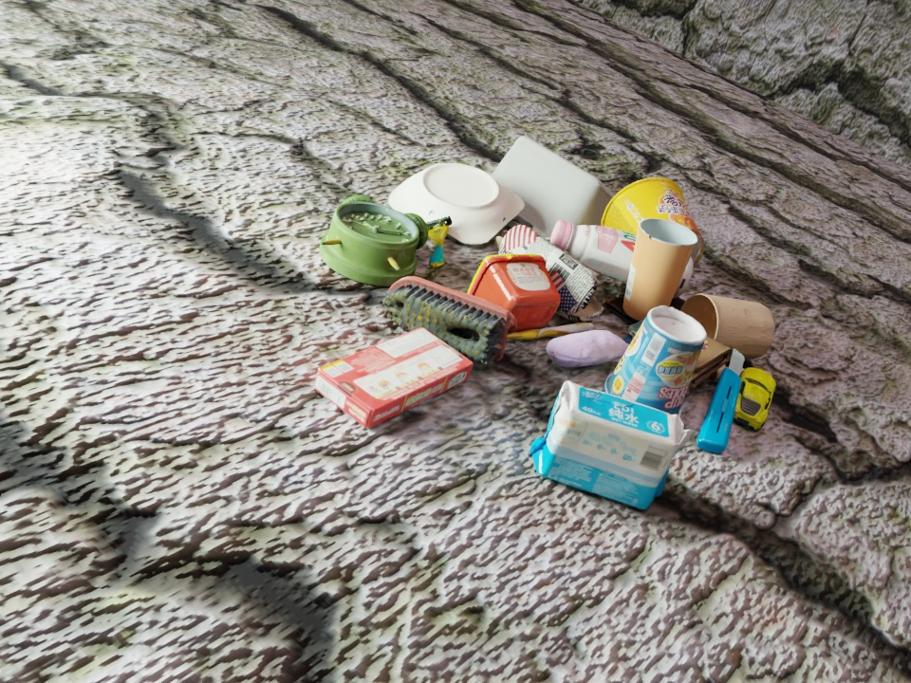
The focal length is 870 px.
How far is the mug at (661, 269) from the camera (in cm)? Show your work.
Edge pixels: (667, 219), (639, 320)
Real size ~ 13.7 cm
Apparent size = sqrt((667 - 639)**2 + (320 - 219)**2) = 105 px
Depth = focal length * real size / apparent size = 870 * 13.7 / 105 = 113.5 cm
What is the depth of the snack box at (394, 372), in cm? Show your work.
Edge pixels: (333, 402), (452, 347)
Real size ~ 13.0 cm
Apparent size = sqrt((452 - 333)**2 + (402 - 347)**2) = 131 px
Depth = focal length * real size / apparent size = 870 * 13.0 / 131 = 86.3 cm
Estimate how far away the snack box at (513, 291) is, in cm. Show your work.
Edge pixels: (467, 291), (558, 292)
Real size ~ 11.0 cm
Apparent size = sqrt((558 - 467)**2 + (292 - 291)**2) = 91 px
Depth = focal length * real size / apparent size = 870 * 11.0 / 91 = 105.2 cm
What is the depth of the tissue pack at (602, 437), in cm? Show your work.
Edge pixels: (532, 442), (663, 485)
Real size ~ 13.4 cm
Apparent size = sqrt((663 - 532)**2 + (485 - 442)**2) = 138 px
Depth = focal length * real size / apparent size = 870 * 13.4 / 138 = 84.5 cm
